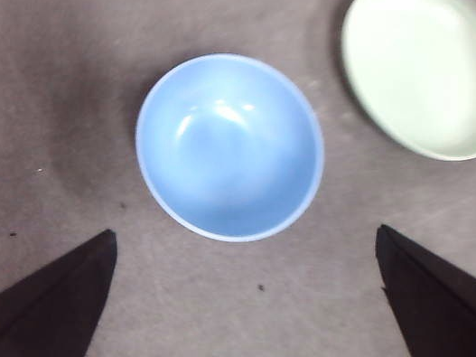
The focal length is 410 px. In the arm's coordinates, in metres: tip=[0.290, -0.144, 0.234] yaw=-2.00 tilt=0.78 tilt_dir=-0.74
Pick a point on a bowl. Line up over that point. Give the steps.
Bowl: pixel (229, 148)
Going straight down, the gripper lands at: (170, 278)
Error right in the picture ≈ 0.041 m
Error up in the picture ≈ 0.101 m
Picture right, in the arm's axes = (cos(yaw), sin(yaw)) = (cos(-2.00), sin(-2.00)) = (-0.416, -0.909)
Picture up, in the arm's axes = (-sin(yaw), cos(yaw)) = (0.909, -0.416)
Move = error right × picture right + error up × picture up = 0.041 × (-0.416, -0.909) + 0.101 × (0.909, -0.416) = (0.075, -0.079) m
Goal = tip + move = (0.290, -0.144) + (0.075, -0.079) = (0.365, -0.223) m
Length of the move = √(0.075² + (-0.079)²) = 0.109 m
Lined up before the move (within 0.02 m)? 0.109 ≥ 0.02, so no
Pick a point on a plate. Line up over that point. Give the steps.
Plate: pixel (430, 66)
Going straight down, the gripper lands at: (170, 278)
Error right in the picture ≈ 0.258 m
Error up in the picture ≈ 0.215 m
Picture right, in the arm's axes = (cos(yaw), sin(yaw)) = (cos(-2.00), sin(-2.00)) = (-0.416, -0.909)
Picture up, in the arm's axes = (-sin(yaw), cos(yaw)) = (0.909, -0.416)
Move = error right × picture right + error up × picture up = 0.258 × (-0.416, -0.909) + 0.215 × (0.909, -0.416) = (0.088, -0.324) m
Goal = tip + move = (0.290, -0.144) + (0.088, -0.324) = (0.378, -0.468) m
Length of the move = √(0.088² + (-0.324)²) = 0.336 m
Lined up before the move (within 0.02 m)? 0.336 ≥ 0.02, so no
